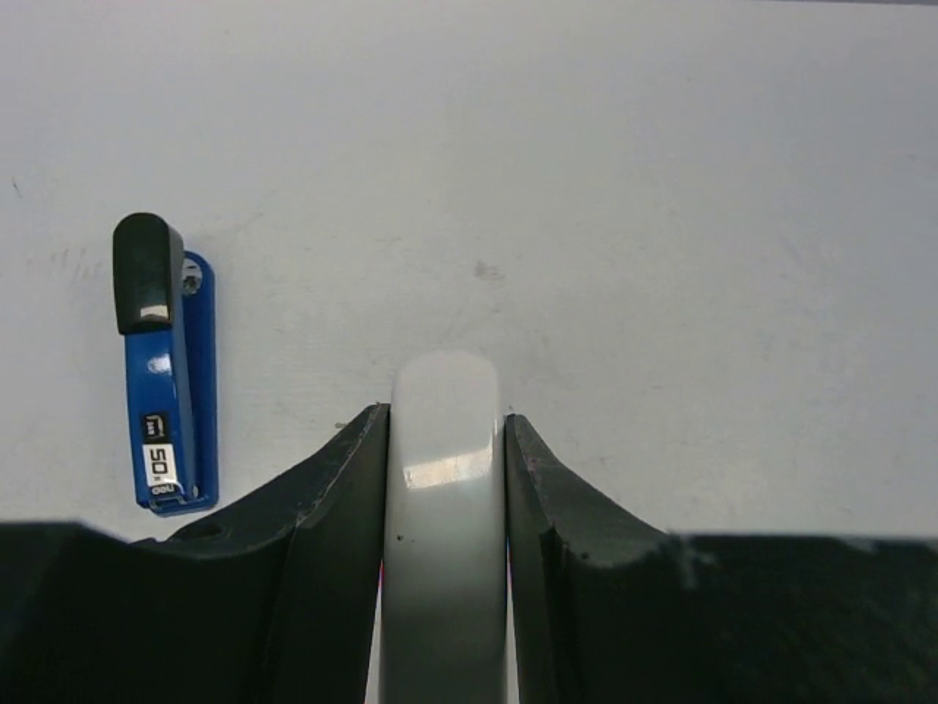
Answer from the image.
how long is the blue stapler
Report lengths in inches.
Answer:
I'd put the blue stapler at 5.8 inches.
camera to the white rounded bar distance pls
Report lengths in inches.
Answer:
Maybe 5.1 inches.
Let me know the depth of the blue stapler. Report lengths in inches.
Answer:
Looks like 11.1 inches.
